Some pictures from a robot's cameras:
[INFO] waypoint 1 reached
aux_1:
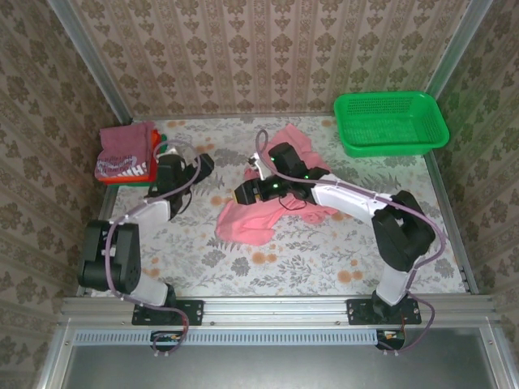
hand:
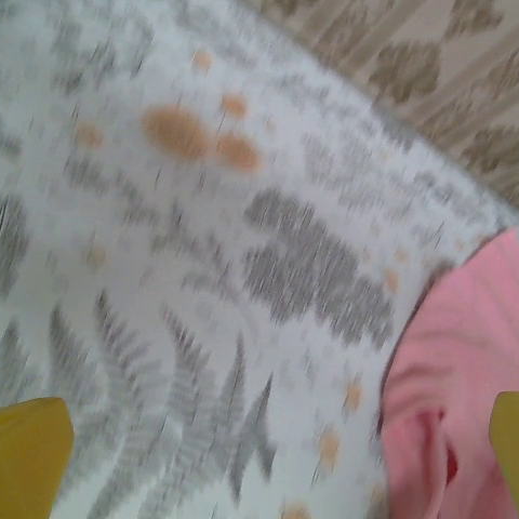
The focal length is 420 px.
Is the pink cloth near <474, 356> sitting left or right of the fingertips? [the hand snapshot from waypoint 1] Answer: right
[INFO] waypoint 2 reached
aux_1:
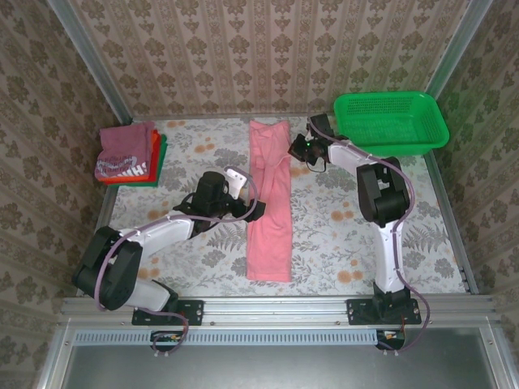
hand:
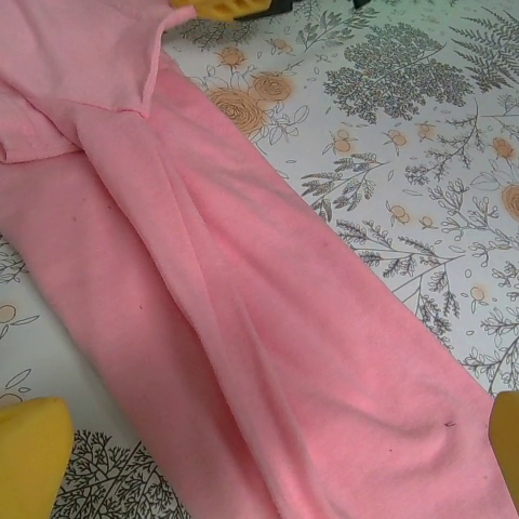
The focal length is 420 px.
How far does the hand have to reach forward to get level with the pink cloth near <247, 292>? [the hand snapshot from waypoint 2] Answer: 11.1 cm
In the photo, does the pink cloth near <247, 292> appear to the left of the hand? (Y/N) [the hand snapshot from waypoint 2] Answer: Y
